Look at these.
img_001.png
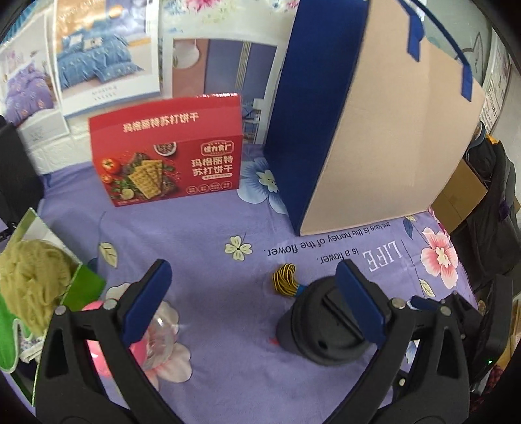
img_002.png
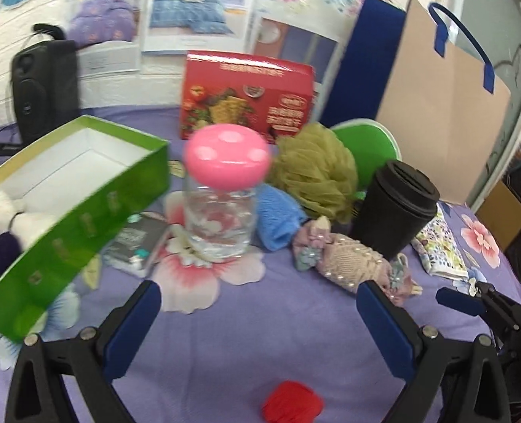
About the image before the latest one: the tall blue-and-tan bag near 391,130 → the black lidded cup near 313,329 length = 25.2 cm
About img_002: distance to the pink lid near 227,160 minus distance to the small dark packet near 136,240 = -4.9 cm
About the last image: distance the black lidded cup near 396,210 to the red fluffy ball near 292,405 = 20.0 cm
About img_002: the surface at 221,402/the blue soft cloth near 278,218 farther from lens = the blue soft cloth near 278,218
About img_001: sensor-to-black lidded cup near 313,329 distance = 11.9 cm
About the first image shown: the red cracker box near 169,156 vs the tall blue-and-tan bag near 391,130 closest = the tall blue-and-tan bag
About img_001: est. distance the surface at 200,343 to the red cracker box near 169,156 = 26.1 cm
